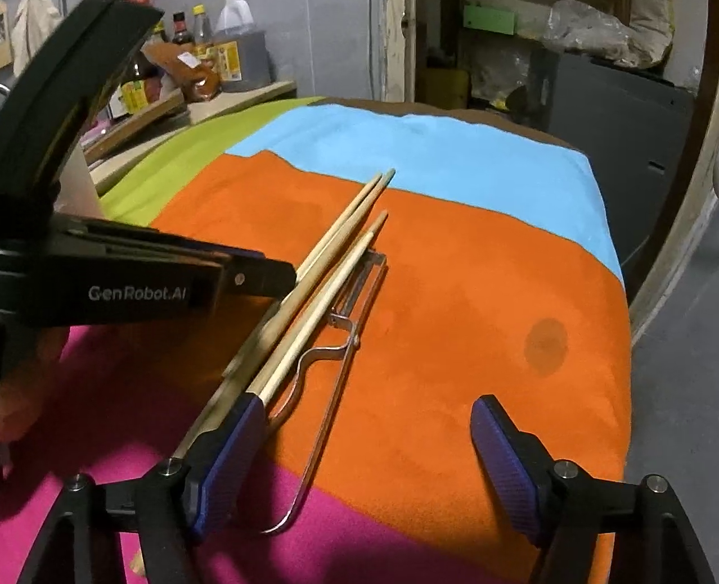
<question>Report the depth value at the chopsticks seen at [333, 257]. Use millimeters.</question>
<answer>193</answer>
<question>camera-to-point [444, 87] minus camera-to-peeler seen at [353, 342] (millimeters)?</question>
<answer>1215</answer>
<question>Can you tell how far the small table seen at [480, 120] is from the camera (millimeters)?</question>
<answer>357</answer>
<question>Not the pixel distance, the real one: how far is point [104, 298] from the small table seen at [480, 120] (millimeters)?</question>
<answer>410</answer>
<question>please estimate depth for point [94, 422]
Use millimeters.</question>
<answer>123</answer>
